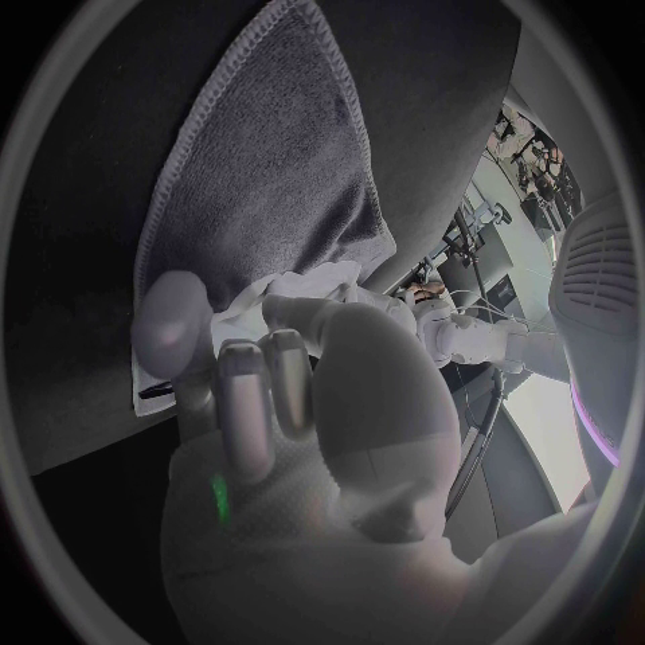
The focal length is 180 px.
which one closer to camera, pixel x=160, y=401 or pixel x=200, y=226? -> Pixel x=200, y=226
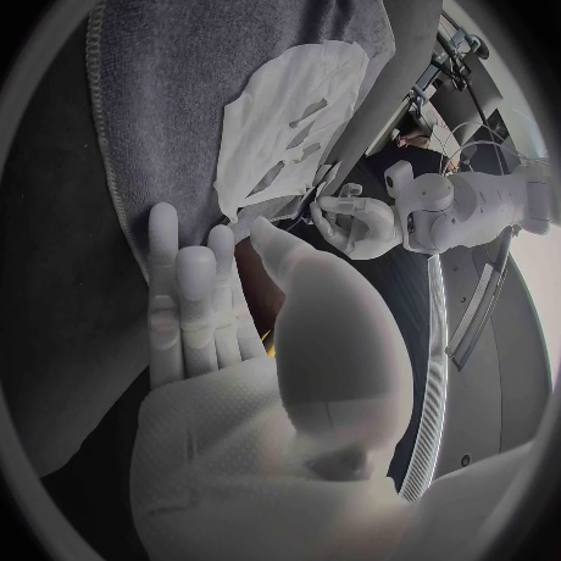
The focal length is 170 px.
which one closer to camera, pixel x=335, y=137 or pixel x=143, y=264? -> Pixel x=143, y=264
